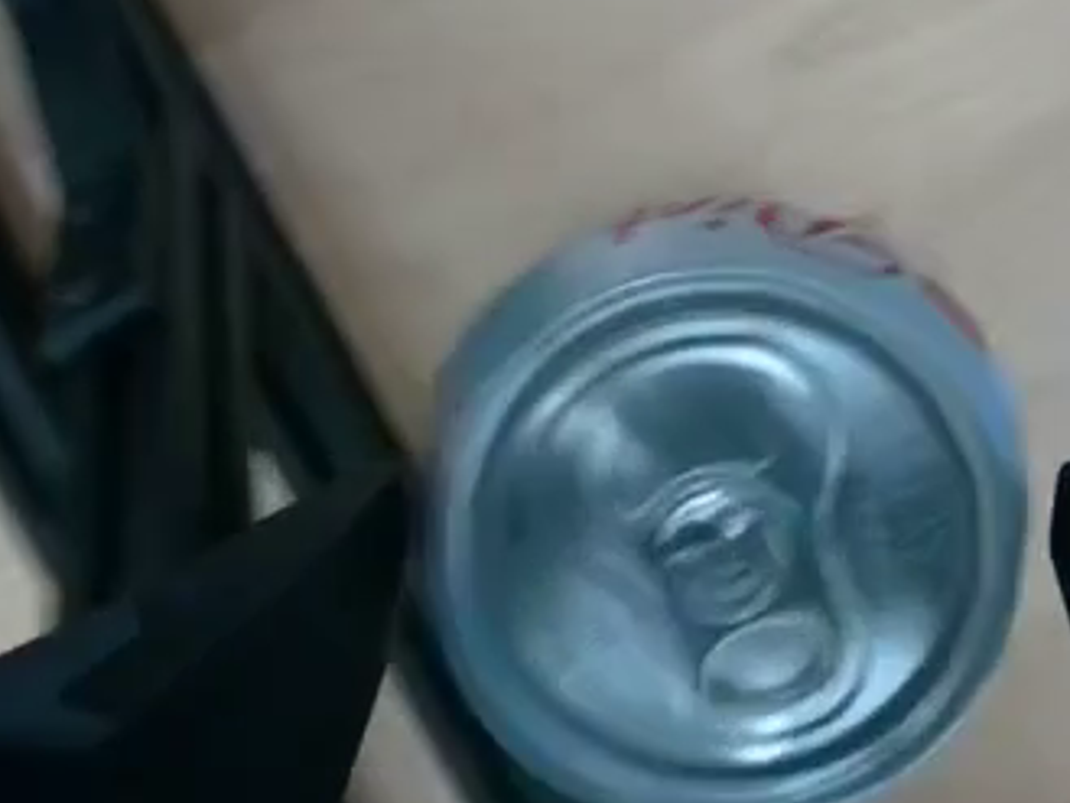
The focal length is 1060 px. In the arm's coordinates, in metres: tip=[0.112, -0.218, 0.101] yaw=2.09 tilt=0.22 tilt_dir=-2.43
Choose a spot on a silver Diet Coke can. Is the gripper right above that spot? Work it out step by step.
Silver Diet Coke can: at (730, 495)
Going straight down, the gripper lands at: (718, 506)
Offset right in the picture ≈ 0.001 m
Offset up in the picture ≈ 0.002 m
Picture right, in the arm's axes = (cos(yaw), sin(yaw)) = (cos(2.09), sin(2.09)) = (-0.496, 0.868)
Picture up, in the arm's axes = (-sin(yaw), cos(yaw)) = (-0.868, -0.496)
Move = offset right * picture right + offset up * picture up = 0.001 * (-0.496, 0.868) + 0.002 * (-0.868, -0.496) = (-0.002, 0.000) m
Target = tip + move = (0.112, -0.218) + (-0.002, 0.000) = (0.110, -0.218) m
Distance to move = sqrt((-0.002)^2 + 0.000^2) = 0.002 m
Lined up (within 0.02 m)? 0.002 < 0.02, so yes
